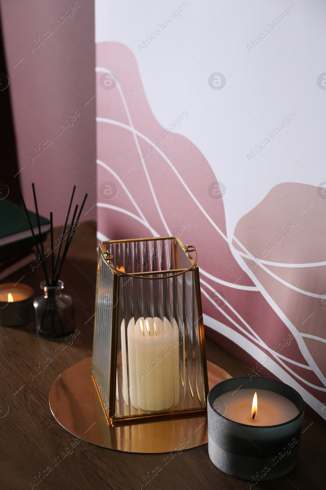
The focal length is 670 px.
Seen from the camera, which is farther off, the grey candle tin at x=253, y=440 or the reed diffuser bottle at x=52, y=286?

Seen from the camera, of the grey candle tin at x=253, y=440 and the reed diffuser bottle at x=52, y=286 the further one is the reed diffuser bottle.

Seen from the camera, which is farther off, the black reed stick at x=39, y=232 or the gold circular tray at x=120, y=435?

Seen from the camera, of the black reed stick at x=39, y=232 and the gold circular tray at x=120, y=435 the further one is the black reed stick.

